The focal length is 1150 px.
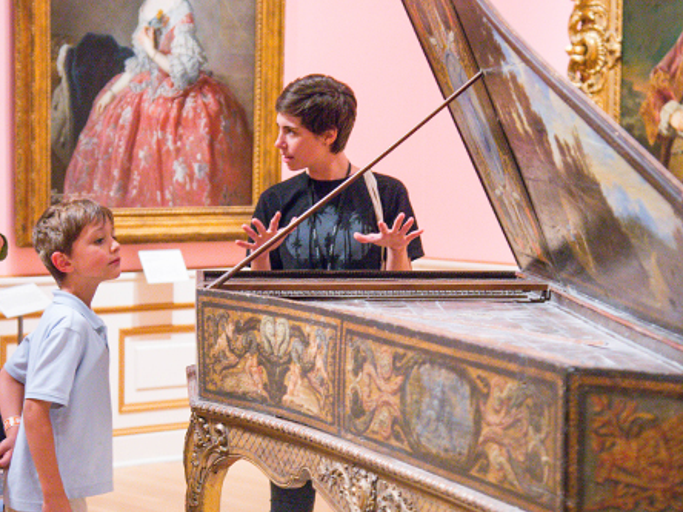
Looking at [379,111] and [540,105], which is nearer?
[540,105]

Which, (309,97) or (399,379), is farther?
(309,97)

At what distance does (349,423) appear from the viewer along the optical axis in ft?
7.84

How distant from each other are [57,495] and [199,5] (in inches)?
169

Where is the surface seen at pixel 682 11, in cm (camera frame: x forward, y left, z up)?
(597, -172, 124)

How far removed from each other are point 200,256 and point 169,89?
0.96 m

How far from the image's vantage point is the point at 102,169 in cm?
622

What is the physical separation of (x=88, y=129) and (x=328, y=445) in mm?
4099

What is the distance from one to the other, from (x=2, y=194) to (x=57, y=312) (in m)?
3.38

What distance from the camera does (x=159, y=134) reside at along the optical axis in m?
6.39

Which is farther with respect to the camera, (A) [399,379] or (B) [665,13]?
(B) [665,13]

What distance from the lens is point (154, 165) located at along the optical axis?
6.39 metres

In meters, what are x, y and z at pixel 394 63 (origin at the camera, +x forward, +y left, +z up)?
(7.04, -0.32, 1.17)

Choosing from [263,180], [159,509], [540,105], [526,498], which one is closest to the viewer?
[526,498]

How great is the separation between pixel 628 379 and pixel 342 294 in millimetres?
1244

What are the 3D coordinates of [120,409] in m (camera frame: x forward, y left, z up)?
(6.23, 1.20, -0.84)

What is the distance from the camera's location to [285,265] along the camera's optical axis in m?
3.37

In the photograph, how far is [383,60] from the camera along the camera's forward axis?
7054 millimetres

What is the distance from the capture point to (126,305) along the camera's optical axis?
20.4 feet

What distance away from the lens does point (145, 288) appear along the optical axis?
629 cm

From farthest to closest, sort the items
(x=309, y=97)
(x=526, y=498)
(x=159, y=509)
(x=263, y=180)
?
(x=263, y=180), (x=159, y=509), (x=309, y=97), (x=526, y=498)

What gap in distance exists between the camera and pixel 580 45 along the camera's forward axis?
6217 mm

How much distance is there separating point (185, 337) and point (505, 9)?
262 centimetres
